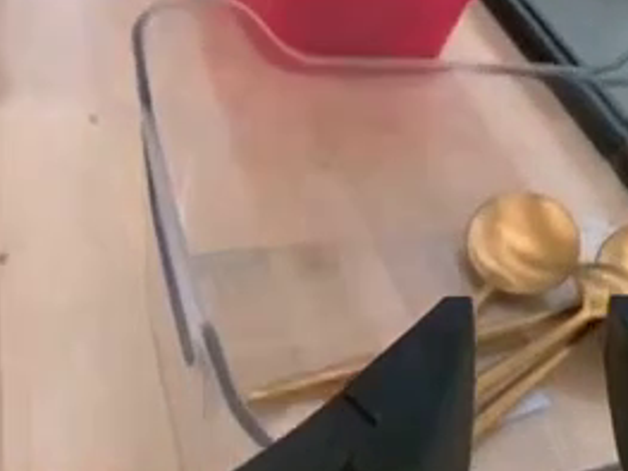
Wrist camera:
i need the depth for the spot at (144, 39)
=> 407 millimetres
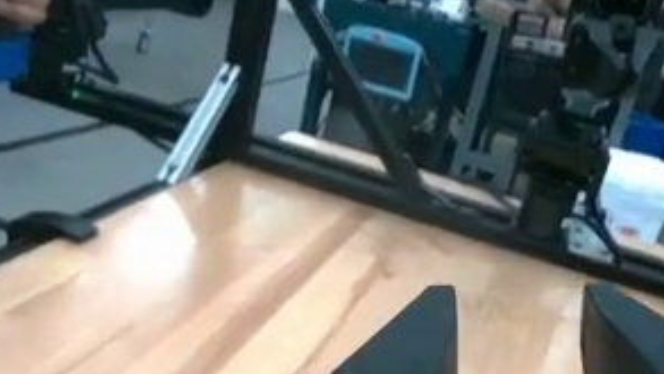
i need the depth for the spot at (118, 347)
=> 480 millimetres
